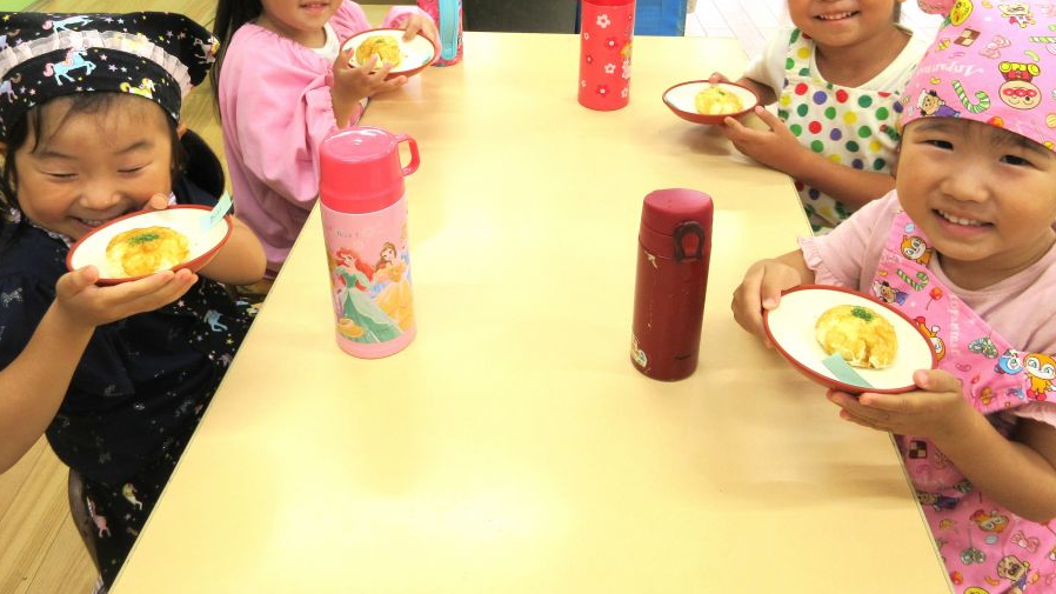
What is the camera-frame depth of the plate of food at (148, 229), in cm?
87.3
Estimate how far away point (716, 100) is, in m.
1.382
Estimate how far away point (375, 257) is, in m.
0.853
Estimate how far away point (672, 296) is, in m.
0.834
